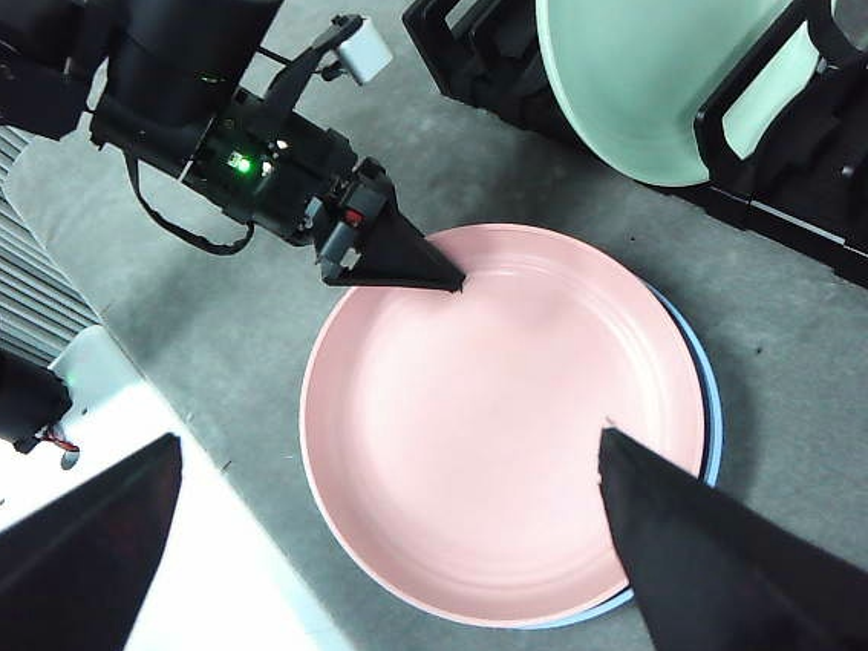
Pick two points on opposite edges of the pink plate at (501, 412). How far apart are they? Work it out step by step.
Actual span ≈ 20.4 cm
Edges: (385, 587), (618, 263)
Span in pixels = √((618 − 385)² + (587 − 263)²) = 399 px
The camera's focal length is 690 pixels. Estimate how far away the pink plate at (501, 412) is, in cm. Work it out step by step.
Depth = focal length × actual span ÷ span in pixels = 690 × 20.4 ÷ 399 = 35.3 cm
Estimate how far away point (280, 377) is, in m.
0.48
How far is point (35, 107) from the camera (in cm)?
30.2
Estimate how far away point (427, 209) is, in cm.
49.6
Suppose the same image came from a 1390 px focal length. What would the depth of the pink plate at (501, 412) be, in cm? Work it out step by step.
Depth = focal length × actual span ÷ span in pixels = 1390 × 20.4 ÷ 399 = 71.1 cm
